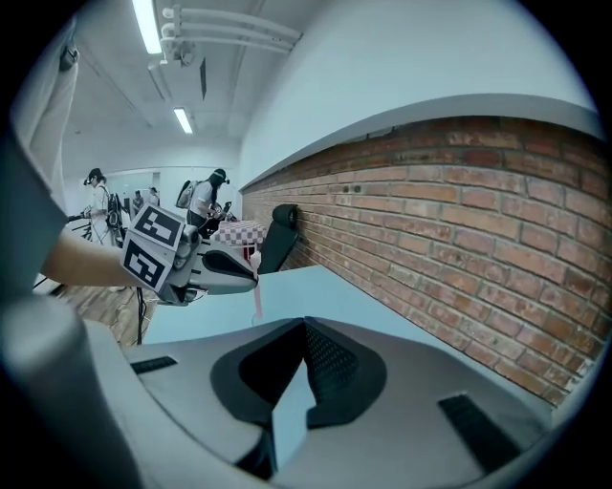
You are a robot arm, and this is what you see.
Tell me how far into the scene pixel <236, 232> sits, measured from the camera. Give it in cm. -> 159.1
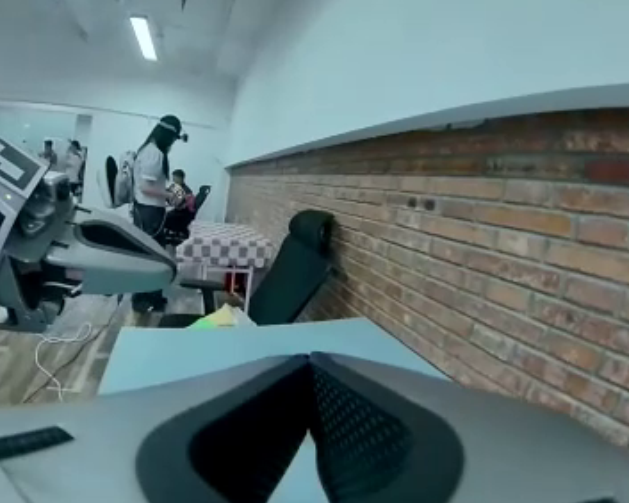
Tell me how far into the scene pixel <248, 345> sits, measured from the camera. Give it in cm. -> 69.5
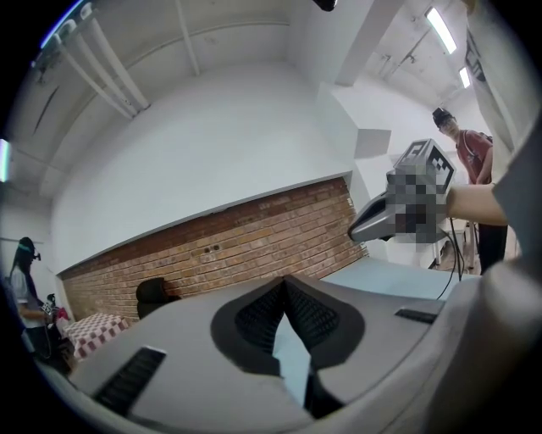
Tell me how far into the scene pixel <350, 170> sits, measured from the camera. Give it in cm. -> 78.9
